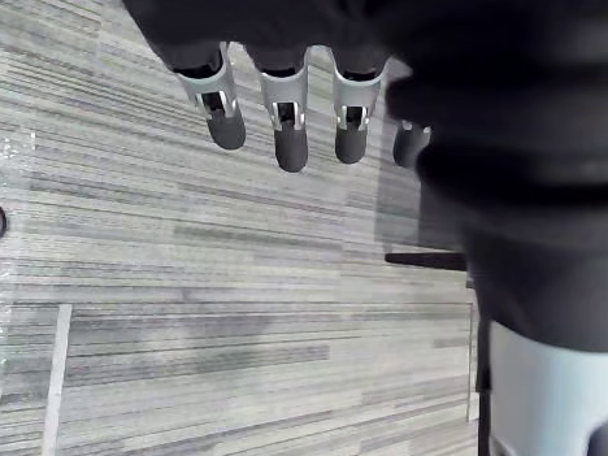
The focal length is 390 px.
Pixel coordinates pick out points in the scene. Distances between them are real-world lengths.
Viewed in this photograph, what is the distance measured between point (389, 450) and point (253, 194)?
64.4 centimetres

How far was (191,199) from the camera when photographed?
2.088 feet

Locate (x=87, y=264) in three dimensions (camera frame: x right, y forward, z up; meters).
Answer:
(-0.289, 0.563, -0.048)

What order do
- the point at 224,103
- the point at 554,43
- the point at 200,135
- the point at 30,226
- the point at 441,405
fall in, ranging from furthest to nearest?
the point at 441,405
the point at 200,135
the point at 30,226
the point at 224,103
the point at 554,43

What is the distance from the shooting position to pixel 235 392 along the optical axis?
2.230 feet

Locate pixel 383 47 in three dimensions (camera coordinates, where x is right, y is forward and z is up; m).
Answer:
(0.014, 0.066, 0.032)

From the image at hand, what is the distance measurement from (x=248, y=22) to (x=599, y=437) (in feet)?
0.332

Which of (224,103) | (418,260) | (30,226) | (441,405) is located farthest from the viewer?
(441,405)

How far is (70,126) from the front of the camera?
0.549 metres

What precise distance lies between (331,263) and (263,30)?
28.29 inches

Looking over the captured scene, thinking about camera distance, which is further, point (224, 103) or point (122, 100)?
point (122, 100)

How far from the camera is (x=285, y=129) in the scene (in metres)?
0.160

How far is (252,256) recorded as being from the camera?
69.5cm

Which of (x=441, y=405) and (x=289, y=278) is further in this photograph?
(x=441, y=405)

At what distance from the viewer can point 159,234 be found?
0.612 meters

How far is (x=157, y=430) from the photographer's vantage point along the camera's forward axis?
24.11 inches

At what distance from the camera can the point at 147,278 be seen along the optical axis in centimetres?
60.4

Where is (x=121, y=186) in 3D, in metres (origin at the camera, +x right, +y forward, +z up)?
(-0.258, 0.584, 0.060)

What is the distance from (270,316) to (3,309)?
369mm

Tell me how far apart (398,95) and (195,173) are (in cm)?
60.7

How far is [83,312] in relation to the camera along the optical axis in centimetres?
56.1

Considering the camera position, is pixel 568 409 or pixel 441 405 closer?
pixel 568 409

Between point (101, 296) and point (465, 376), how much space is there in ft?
3.008
